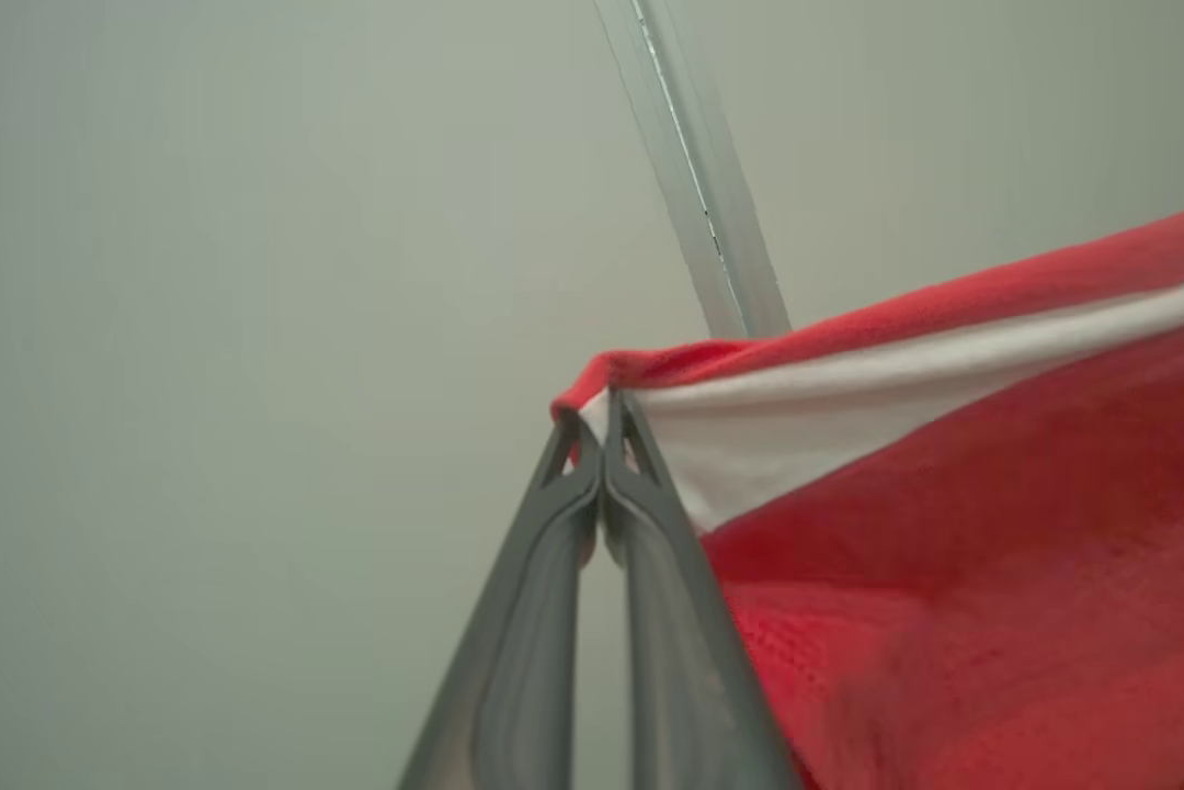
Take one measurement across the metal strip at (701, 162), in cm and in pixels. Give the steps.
Actual span ≈ 7.0 cm
Endpoints: (657, 177), (735, 151)
Apparent span = √((735 − 657)² + (177 − 151)²) = 82 px
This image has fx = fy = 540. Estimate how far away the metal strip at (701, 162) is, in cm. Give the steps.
Depth = focal length × actual span ÷ apparent span = 540 × 7.0 ÷ 82 = 46.1 cm
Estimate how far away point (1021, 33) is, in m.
0.45
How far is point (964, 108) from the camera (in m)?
0.45
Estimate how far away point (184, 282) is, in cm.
38.6
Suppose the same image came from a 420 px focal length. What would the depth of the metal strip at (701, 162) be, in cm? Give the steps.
Depth = focal length × actual span ÷ apparent span = 420 × 7.0 ÷ 82 = 35.9 cm
